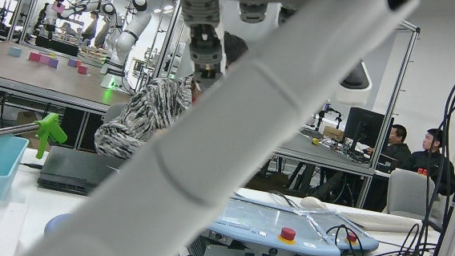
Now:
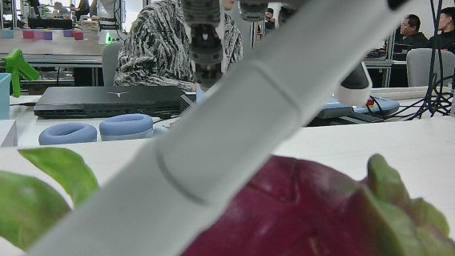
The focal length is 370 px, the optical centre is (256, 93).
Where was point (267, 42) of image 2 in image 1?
moved
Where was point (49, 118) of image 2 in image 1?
[49, 188]
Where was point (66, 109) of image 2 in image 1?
[68, 183]
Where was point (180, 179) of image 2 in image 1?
moved
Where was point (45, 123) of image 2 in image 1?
[45, 195]
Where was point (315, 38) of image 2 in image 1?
moved
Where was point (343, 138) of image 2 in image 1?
out of view
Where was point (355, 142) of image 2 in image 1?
out of view
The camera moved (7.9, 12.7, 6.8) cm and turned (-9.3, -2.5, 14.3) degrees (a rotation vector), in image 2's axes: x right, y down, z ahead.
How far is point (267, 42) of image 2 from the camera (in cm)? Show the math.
Match in image 1: it moved, so can't triangulate
Depth: about 8.3 cm
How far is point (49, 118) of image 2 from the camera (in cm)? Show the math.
Match in image 1: (49, 188)
Lens distortion: small
Corrected for the turn = (49, 188) rotated by (9.3, 2.5, -14.3) degrees = (97, 168)
Disparity in y = 168 - 118 = 50 px
Pixels from centre = 168 - 93 = 75 px
Depth = (focal length * move down - pixels from centre * move ahead) / disparity = (370 * 12.7 - 75 * 6.8) / 50 = (4699 - 510) / 50 = 4189 / 50 = 83.8 cm
